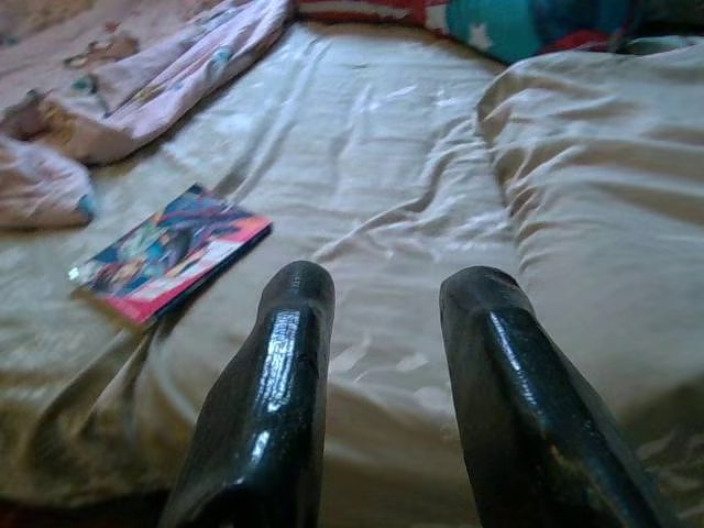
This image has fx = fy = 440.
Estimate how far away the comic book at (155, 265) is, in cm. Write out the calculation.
Real span ~ 20.1 cm
Edge pixels: (104, 301), (239, 208)
Apparent span = sqrt((239 - 104)**2 + (301 - 208)**2) = 164 px
Distance from the camera = focal length * real span / apparent span = 440 * 20.1 / 164 = 53.9 cm
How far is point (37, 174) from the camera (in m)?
0.635
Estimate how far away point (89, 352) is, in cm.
46.3
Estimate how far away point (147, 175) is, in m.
0.695
